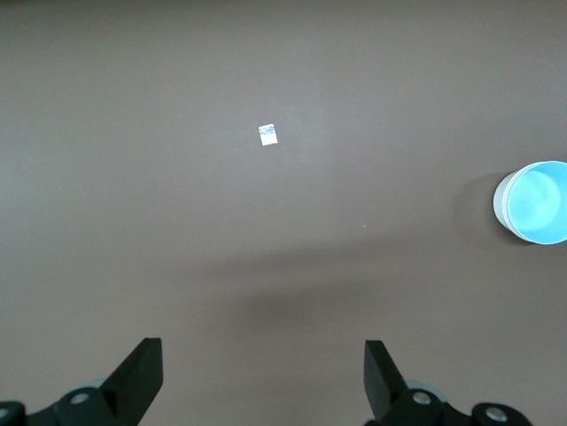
| point [314, 283] distance from viewpoint | 56 centimeters. |
| the bowl at [532, 201] ↔ point [314, 283] distance | 36 centimeters. |
| depth of the bowl at [532, 201] | 53 centimeters. |
| line length the small pale scrap at [268, 136] to point [230, 386] | 42 centimeters. |
| the small pale scrap at [268, 136] z-depth | 54 centimeters. |
| depth at point [198, 394] | 58 centimeters. |
